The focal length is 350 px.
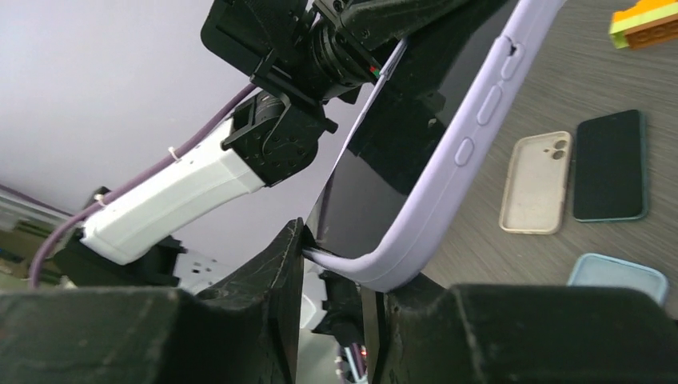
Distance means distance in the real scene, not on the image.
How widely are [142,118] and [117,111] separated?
0.039 metres

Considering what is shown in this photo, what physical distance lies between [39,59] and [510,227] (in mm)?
731

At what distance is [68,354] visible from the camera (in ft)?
0.099

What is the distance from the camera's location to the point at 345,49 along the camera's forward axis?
0.692 ft

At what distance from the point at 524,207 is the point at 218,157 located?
1.331ft

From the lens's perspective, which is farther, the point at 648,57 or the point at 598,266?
the point at 648,57

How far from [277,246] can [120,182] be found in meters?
0.650

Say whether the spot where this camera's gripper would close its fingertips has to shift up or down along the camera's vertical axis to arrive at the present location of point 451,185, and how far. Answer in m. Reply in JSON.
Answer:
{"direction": "up", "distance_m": 0.019}

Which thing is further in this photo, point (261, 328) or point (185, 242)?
point (185, 242)

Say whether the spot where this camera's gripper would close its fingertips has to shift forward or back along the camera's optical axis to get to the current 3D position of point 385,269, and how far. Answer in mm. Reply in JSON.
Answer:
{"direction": "back", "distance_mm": 71}

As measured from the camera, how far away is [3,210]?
1.920ft

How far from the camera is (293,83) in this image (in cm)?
27.0

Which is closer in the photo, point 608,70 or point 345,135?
point 608,70

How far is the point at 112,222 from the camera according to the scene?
0.316 m

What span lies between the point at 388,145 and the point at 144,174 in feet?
0.957

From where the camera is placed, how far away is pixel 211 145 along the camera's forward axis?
29.2 cm

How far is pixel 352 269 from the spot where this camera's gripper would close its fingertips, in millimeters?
65

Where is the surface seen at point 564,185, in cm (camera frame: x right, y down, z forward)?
(28.9, -1.0, 44.4)

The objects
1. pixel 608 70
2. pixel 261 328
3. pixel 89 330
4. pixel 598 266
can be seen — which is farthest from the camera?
pixel 608 70

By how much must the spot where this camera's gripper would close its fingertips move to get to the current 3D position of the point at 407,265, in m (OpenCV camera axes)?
(0.018, -0.001, -0.072)

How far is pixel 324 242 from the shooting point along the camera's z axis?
113mm

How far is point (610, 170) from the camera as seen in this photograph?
16.15 inches

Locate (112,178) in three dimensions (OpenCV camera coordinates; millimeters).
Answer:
(-419, -26, 627)

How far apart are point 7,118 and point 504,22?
729 millimetres

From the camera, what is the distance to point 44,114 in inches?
21.66

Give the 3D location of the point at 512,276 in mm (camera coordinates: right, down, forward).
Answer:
(223, 108, 447)

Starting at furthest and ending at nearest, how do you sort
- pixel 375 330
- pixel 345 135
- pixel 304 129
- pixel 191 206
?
pixel 345 135 → pixel 191 206 → pixel 304 129 → pixel 375 330
